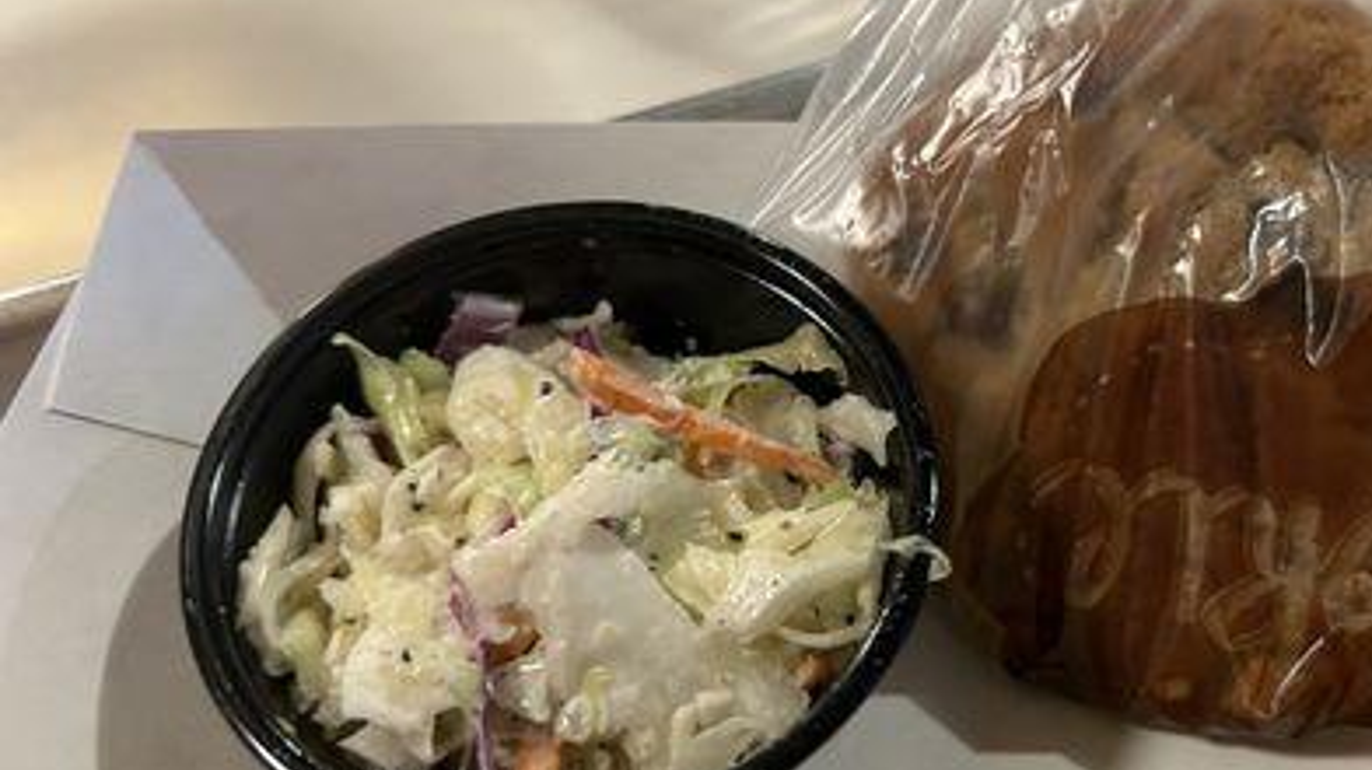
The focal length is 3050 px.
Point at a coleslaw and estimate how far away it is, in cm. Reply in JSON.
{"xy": [572, 561], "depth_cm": 27.5}
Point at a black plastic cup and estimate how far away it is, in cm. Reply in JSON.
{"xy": [554, 281], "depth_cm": 30.7}
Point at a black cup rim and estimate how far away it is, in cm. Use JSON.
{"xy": [404, 271], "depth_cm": 30.2}
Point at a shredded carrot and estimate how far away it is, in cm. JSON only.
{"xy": [687, 418], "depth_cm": 28.8}
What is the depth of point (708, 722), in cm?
27.6
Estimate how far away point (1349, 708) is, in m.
0.30
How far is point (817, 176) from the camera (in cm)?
31.7
